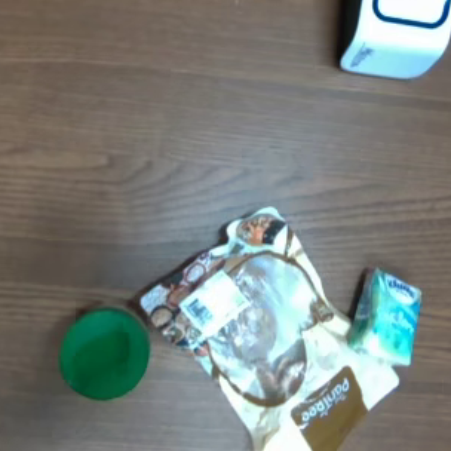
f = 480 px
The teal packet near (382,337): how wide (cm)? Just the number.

5.4

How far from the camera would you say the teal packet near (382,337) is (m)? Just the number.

0.423

